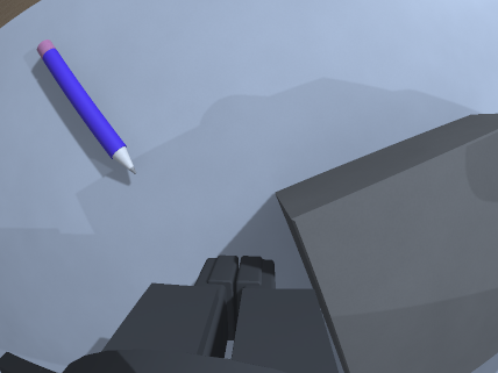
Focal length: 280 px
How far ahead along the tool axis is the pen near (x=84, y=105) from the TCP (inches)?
0.4 in
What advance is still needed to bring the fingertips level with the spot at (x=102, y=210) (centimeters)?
2.0 cm
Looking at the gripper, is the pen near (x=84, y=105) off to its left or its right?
left
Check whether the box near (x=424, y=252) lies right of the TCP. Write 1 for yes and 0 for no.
1
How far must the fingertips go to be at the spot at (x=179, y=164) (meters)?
0.062 m
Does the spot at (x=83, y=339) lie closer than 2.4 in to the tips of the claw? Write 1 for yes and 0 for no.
0
